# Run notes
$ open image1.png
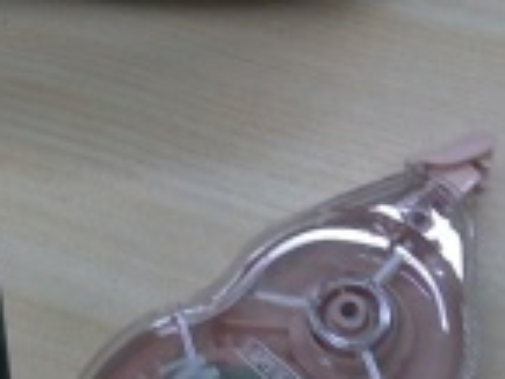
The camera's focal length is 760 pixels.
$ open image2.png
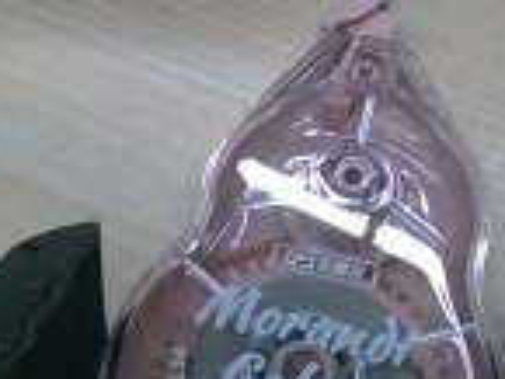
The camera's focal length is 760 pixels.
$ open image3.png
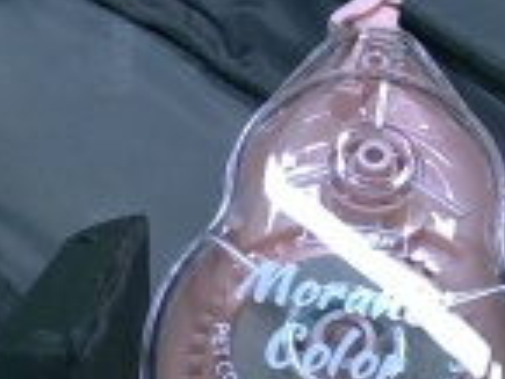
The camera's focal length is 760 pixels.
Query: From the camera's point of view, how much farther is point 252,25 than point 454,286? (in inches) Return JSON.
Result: {"result_in": 5.3}
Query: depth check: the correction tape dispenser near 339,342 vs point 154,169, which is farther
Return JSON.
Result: {"result": "point 154,169"}
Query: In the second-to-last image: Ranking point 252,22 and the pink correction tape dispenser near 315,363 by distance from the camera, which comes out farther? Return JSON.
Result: {"result": "point 252,22"}
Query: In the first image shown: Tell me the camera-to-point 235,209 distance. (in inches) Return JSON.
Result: {"result_in": 5.6}
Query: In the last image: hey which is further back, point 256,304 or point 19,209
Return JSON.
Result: {"result": "point 19,209"}
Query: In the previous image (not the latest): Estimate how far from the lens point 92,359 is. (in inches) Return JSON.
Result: {"result_in": 3.4}
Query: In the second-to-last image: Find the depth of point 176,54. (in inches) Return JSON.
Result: {"result_in": 5.4}
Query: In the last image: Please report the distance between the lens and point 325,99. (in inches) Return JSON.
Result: {"result_in": 3.9}
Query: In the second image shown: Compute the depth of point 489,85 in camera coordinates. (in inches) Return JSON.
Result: {"result_in": 5.2}
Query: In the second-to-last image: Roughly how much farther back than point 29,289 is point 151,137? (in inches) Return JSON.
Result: {"result_in": 2.1}
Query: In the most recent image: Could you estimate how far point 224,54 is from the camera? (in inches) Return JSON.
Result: {"result_in": 9.0}
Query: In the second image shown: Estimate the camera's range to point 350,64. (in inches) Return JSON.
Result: {"result_in": 4.0}
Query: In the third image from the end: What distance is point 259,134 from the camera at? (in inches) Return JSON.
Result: {"result_in": 5.9}
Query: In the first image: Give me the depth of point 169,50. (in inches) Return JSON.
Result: {"result_in": 6.4}
